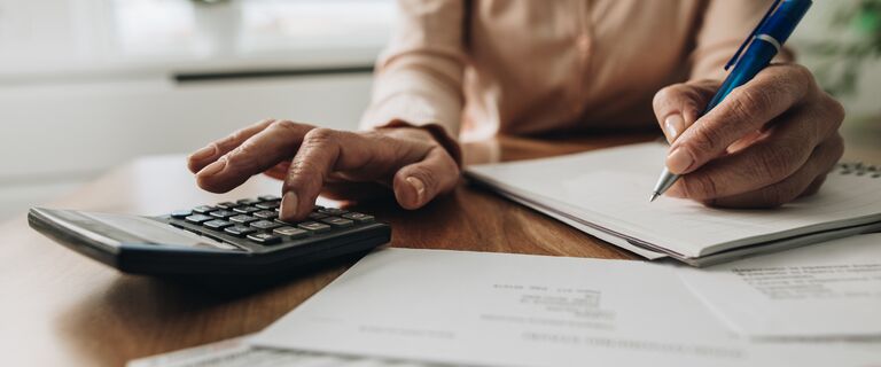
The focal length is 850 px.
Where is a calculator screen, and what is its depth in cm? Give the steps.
Location: (134, 229)
Endpoints: (56, 213), (238, 248)
Size in pixels = √((238 − 56)² + (248 − 213)²) = 185 px
Actual size ≈ 8.4 cm
Distance = focal length × actual size ÷ size in pixels = 850 × 8.4 ÷ 185 = 38.6 cm
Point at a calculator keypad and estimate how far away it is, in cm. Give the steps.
Location: (266, 223)
Endpoints: (172, 220), (372, 223)
Size in pixels = √((372 − 172)² + (223 − 220)²) = 200 px
Actual size ≈ 10.1 cm
Distance = focal length × actual size ÷ size in pixels = 850 × 10.1 ÷ 200 = 42.9 cm
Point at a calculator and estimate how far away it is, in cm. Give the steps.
Location: (213, 237)
Endpoints: (31, 224), (389, 237)
Size in pixels = √((389 − 31)² + (237 − 224)²) = 358 px
Actual size ≈ 16.6 cm
Distance = focal length × actual size ÷ size in pixels = 850 × 16.6 ÷ 358 = 39.4 cm
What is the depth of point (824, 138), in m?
0.505
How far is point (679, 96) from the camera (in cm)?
50.5
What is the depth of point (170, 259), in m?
0.356
